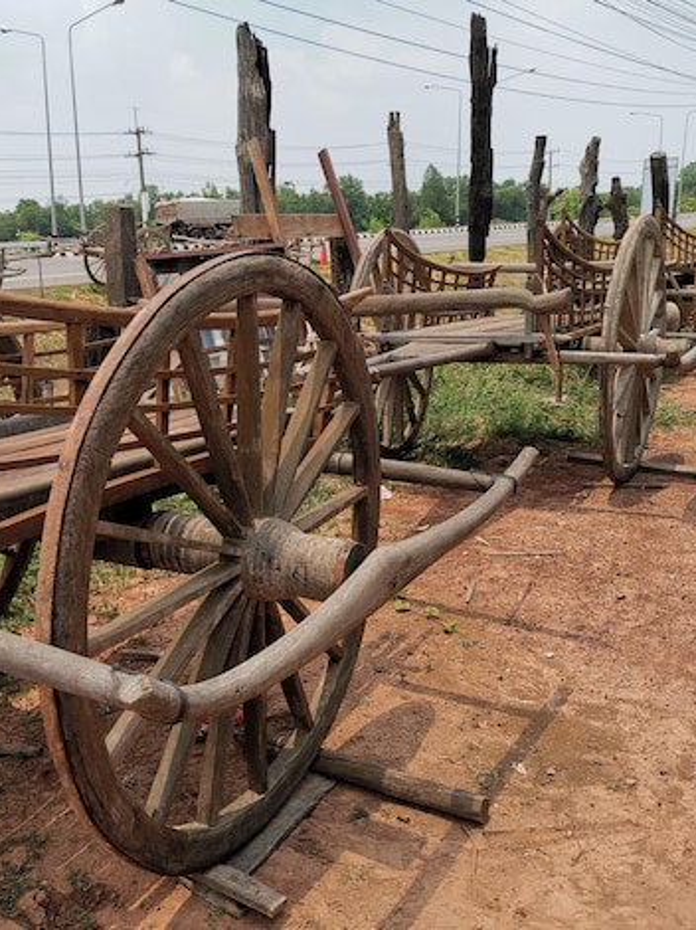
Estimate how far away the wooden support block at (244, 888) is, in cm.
248.0
